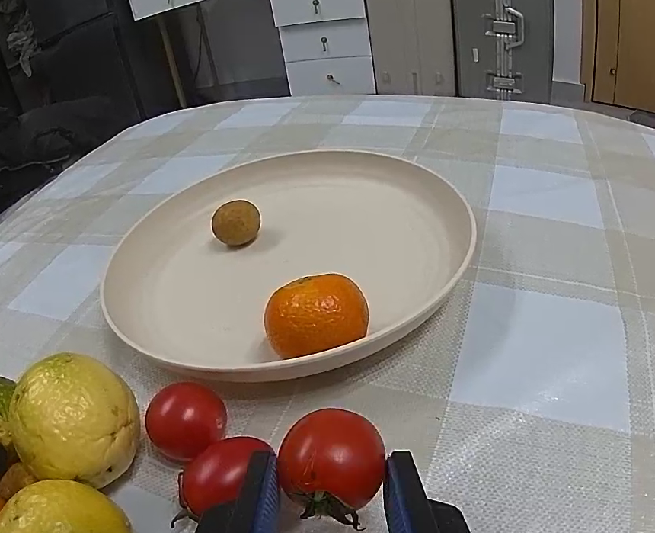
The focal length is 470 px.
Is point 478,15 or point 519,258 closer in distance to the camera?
point 519,258

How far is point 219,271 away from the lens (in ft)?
0.912

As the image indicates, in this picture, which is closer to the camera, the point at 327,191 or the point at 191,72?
the point at 327,191

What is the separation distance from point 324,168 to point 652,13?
2658mm

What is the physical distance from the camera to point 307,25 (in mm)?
1838

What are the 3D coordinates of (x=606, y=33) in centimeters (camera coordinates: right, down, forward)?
(148.2, -135.2, 199.6)

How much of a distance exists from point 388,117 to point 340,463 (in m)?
0.433

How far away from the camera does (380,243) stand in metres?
0.276

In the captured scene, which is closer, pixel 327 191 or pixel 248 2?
pixel 327 191

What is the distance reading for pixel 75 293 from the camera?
29.7 cm

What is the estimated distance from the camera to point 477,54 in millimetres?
1645

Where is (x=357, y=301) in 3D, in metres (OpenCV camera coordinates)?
(0.013, 0.015, 0.194)

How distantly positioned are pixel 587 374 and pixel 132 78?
7.864 feet

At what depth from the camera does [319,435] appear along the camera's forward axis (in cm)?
11.2

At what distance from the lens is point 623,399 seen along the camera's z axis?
0.170 meters

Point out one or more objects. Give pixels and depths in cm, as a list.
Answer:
- desk (613,284): 23.0 cm

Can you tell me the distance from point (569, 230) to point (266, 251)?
0.195 meters

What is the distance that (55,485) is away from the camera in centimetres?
12.3
